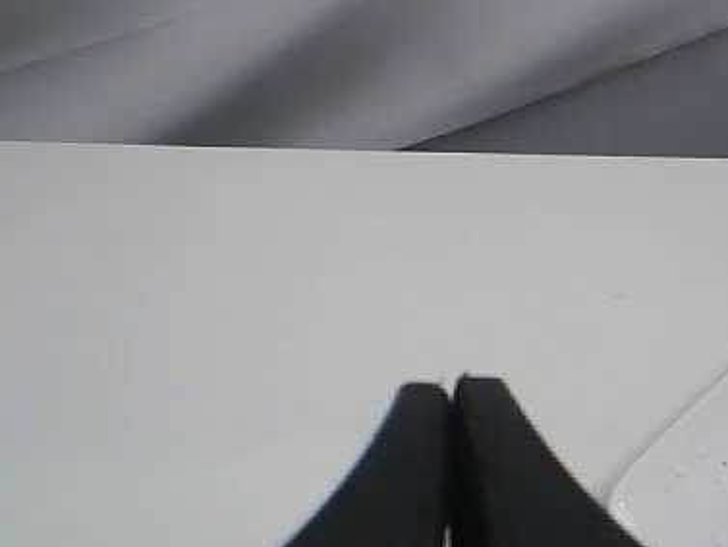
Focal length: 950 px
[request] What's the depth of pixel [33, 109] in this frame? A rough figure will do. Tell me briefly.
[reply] Roughly 895 mm.
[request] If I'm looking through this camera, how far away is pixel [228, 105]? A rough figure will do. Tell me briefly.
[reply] Estimated at 882 mm.
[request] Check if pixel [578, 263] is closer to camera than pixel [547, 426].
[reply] nope
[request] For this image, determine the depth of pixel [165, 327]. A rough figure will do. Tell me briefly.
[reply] The camera is 506 mm from pixel [165, 327].
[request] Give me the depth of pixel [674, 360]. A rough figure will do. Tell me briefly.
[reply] I'd estimate 464 mm.
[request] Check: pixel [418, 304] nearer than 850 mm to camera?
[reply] yep
